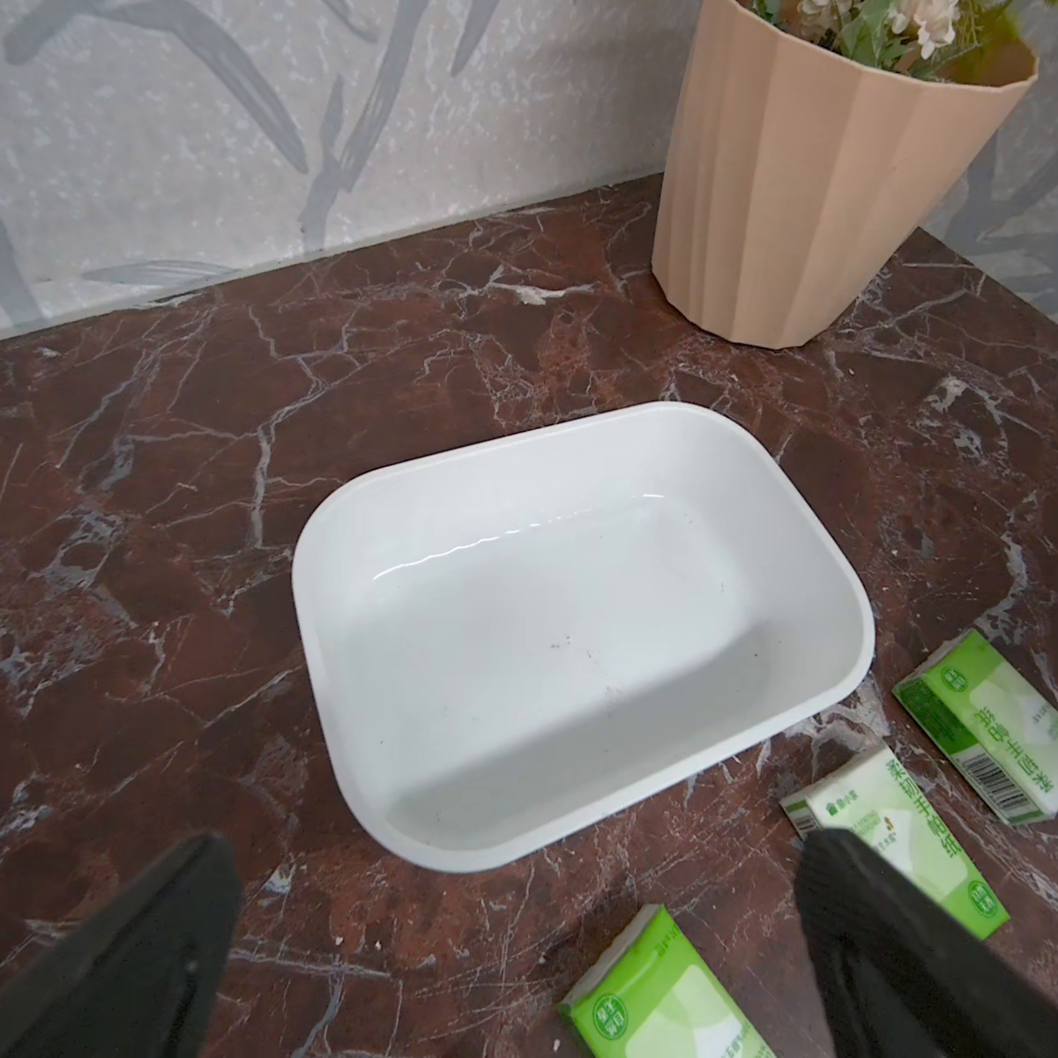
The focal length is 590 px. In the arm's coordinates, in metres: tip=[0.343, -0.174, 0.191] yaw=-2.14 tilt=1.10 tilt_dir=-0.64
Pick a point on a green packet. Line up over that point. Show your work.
Green packet: pixel (651, 1004)
Going straight down, the gripper lands at: (462, 937)
Error right in the image ≈ 0.068 m
Error up in the image ≈ -0.021 m
Image right, in the arm's axes = (cos(yaw), sin(yaw)) = (cos(-2.14), sin(-2.14)) = (-0.539, -0.842)
Image up, in the arm's axes = (-sin(yaw), cos(yaw)) = (0.842, -0.539)
Move = error right × image right + error up × image up = 0.068 × (-0.539, -0.842) + (-0.021) × (0.842, -0.539) = (-0.054, -0.046) m
New position = tip + move = (0.343, -0.174) + (-0.054, -0.046) = (0.289, -0.220) m
Distance to move = √((-0.054)² + (-0.046)²) = 0.071 m
Lined up before moving (within 0.02 m)? 0.071 ≥ 0.02, so no
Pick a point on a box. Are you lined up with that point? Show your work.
Box: pixel (1021, 755)
Going straight down, the gripper lands at: (462, 937)
Error right in the image ≈ 0.262 m
Error up in the image ≈ 0.066 m
Image right, in the arm's axes = (cos(yaw), sin(yaw)) = (cos(-2.14), sin(-2.14)) = (-0.539, -0.842)
Image up, in the arm's axes = (-sin(yaw), cos(yaw)) = (0.842, -0.539)
Move = error right × image right + error up × image up = 0.262 × (-0.539, -0.842) + 0.066 × (0.842, -0.539) = (-0.086, -0.256) m
New position = tip + move = (0.343, -0.174) + (-0.086, -0.256) = (0.257, -0.430) m
Distance to move = √((-0.086)² + (-0.256)²) = 0.270 m
Lined up (within 0.02 m)? 0.270 ≥ 0.02, so no
